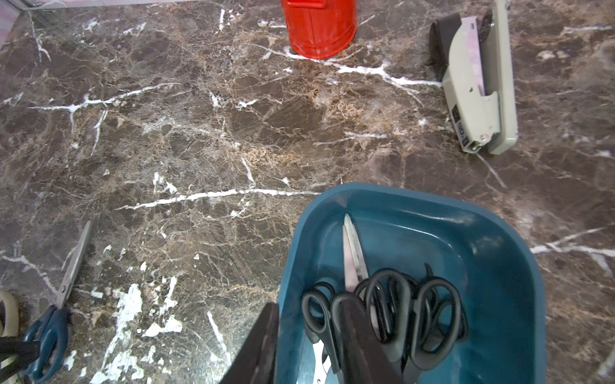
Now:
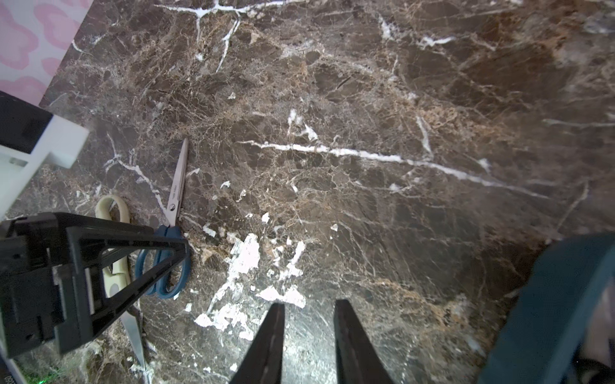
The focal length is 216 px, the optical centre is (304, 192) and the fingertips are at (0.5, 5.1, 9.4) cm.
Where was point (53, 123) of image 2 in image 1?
out of view
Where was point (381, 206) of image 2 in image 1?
[227, 229]
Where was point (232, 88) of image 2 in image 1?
[105, 166]
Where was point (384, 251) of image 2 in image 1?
[233, 263]
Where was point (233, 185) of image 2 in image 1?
[114, 247]
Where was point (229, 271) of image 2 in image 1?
[117, 323]
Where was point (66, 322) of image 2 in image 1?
out of view
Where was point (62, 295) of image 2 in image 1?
out of view
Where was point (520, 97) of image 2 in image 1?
[299, 131]
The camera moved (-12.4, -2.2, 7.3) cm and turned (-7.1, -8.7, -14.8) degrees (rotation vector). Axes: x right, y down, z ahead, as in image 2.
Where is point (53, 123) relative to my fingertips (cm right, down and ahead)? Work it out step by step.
Match in image 1: out of view, so can't triangulate
Depth by eye ≈ 14.4 cm
Right of the camera ≈ -16.8 cm
Down from the camera ≈ -4.3 cm
From the fingertips = (right, down, depth) - fingertips = (-16.8, -4.3, 14.4) - (0.5, 5.1, 9.4) = (-17.3, -9.4, 5.0) cm
Between the fingers? no
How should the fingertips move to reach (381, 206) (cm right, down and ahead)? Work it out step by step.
Match in image 1: (227, 229)
Lens distortion: small
Without the rotation = (227, 229) rotated by (7.1, 8.7, 14.8) degrees = (259, 185)
Shift in x = 259 - 381 = -122 px
Pixels from centre = 259 - 304 = -45 px
Depth = (focal length × move right - pixels from centre × move ahead) / shift = (216 × (-12.4) - (-45) × 7.3) / (-122) = (-2678.4 - (-328.5)) / (-122) = -2349.9 / (-122) = 19.3 cm
Right of the camera = (x - centre x) × depth / focal length = (381 - 304) × 19.3 / 216 = 6.9 cm
Down from the camera = (y - centre y) × depth / focal length = (206 - 192) × 19.3 / 216 = 1.3 cm
From the fingertips = (right, down, depth) - fingertips = (6.9, 1.3, 19.3) - (0.5, 5.1, 9.4) = (6.4, -3.8, 9.9) cm
Between the fingers? no
